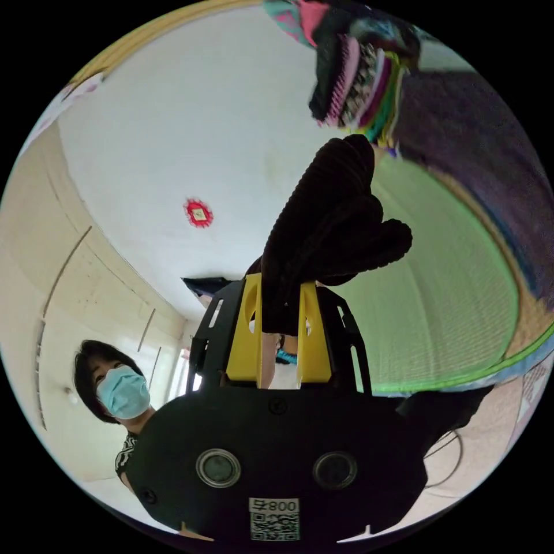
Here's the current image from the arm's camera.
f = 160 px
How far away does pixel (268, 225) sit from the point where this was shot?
182.7 centimetres
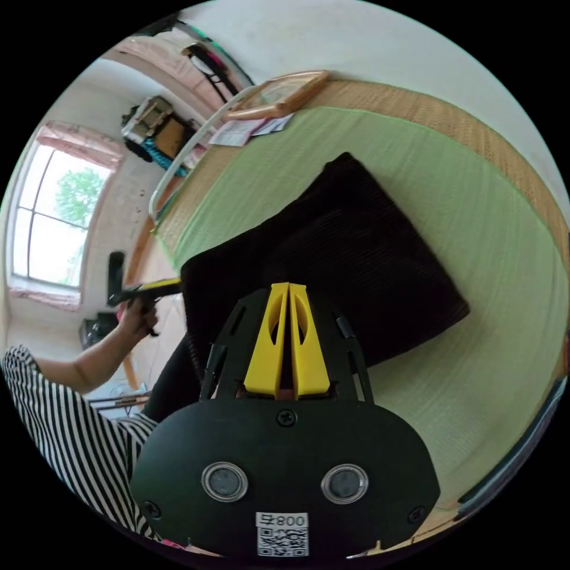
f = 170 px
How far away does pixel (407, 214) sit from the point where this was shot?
35.7 centimetres
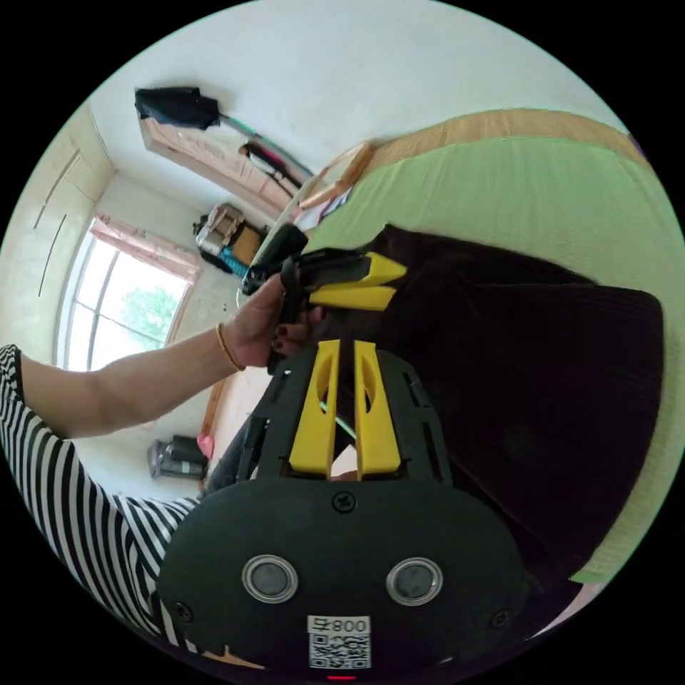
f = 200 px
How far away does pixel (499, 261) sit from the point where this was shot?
26.5 centimetres
